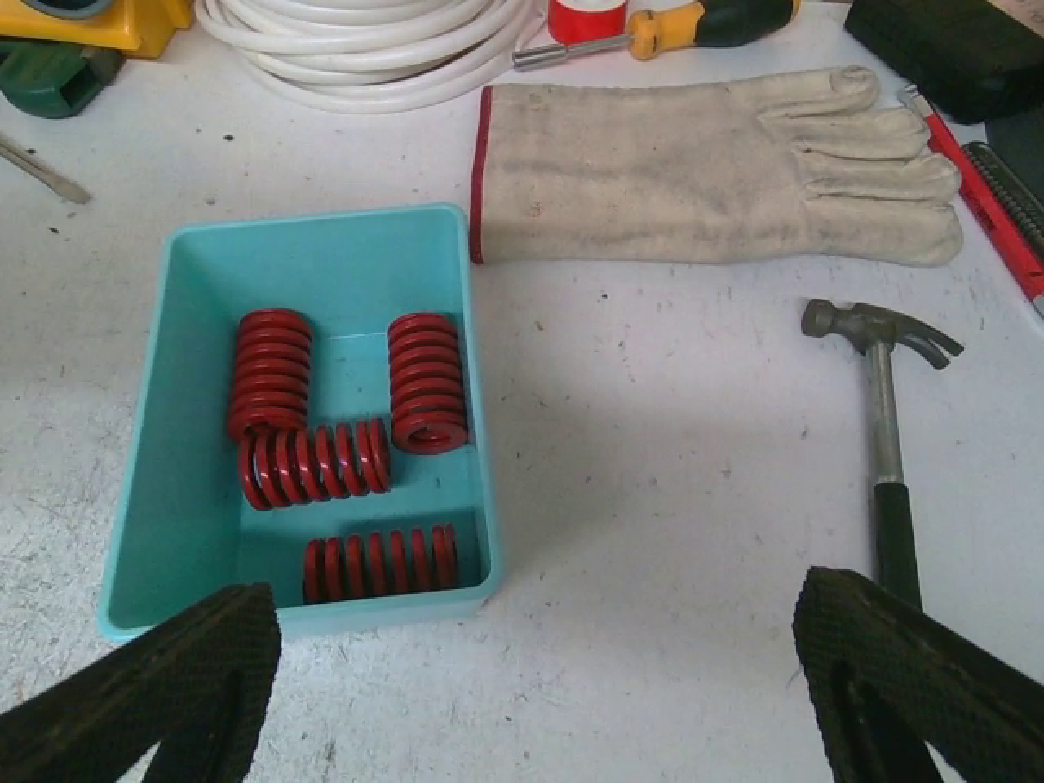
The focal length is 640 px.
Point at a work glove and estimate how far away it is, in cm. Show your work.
Position in the image: (770, 167)
Endpoints: (475, 161), (953, 167)
Size in pixels = sqrt((953 - 475)^2 + (167 - 161)^2) = 478 px
True size: about 24.4 cm
Depth = focal length * true size / size in pixels = 640 * 24.4 / 478 = 32.7 cm
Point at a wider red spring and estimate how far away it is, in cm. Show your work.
Position in the image: (287, 465)
Endpoints: (241, 473), (388, 456)
Size in pixels = sqrt((388 - 241)^2 + (473 - 456)^2) = 148 px
True size: about 5.2 cm
Depth = focal length * true size / size in pixels = 640 * 5.2 / 148 = 22.5 cm
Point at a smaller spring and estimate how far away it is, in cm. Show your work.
Position in the image: (349, 571)
Endpoints: (304, 572), (455, 556)
Size in pixels = sqrt((455 - 304)^2 + (572 - 556)^2) = 152 px
True size: about 5.0 cm
Depth = focal length * true size / size in pixels = 640 * 5.0 / 152 = 21.1 cm
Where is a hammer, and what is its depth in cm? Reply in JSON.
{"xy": [871, 327], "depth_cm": 28.2}
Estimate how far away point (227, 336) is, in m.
0.26
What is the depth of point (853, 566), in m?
0.24
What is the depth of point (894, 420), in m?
0.26
